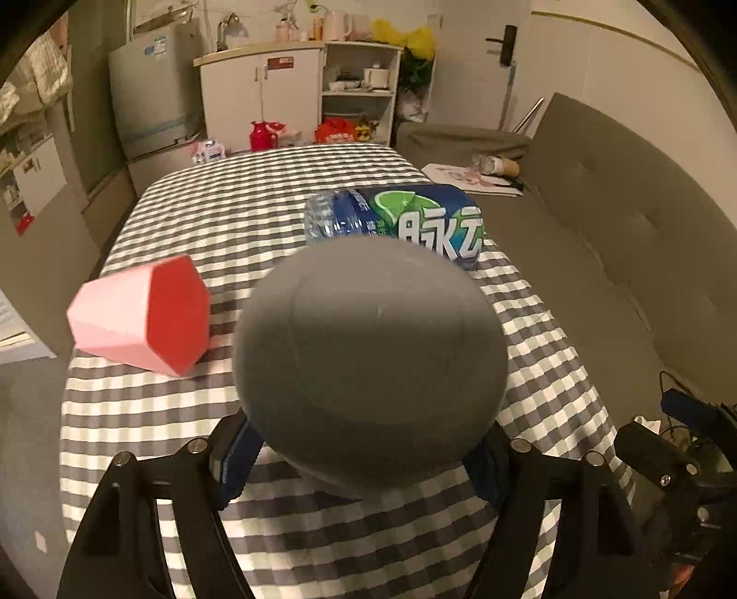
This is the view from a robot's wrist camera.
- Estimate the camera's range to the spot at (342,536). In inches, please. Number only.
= 4.1
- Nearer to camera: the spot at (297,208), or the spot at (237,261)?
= spot at (237,261)
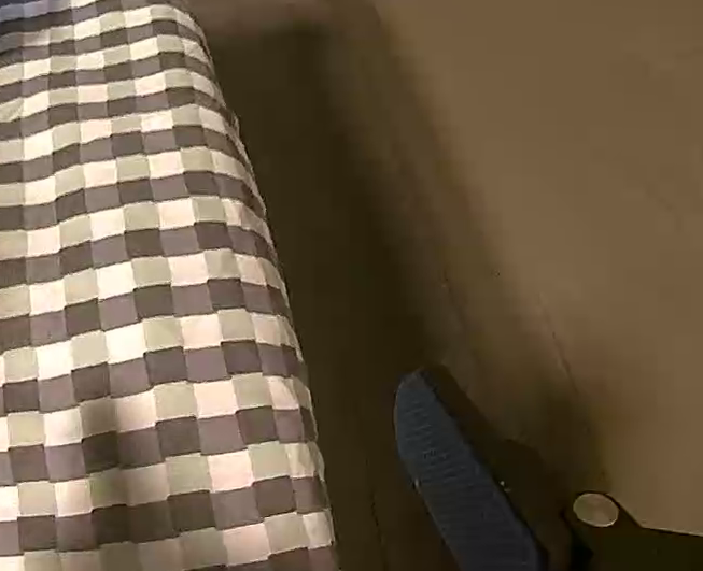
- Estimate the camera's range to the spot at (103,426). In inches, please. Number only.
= 6.2
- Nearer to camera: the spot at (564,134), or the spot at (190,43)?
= spot at (190,43)
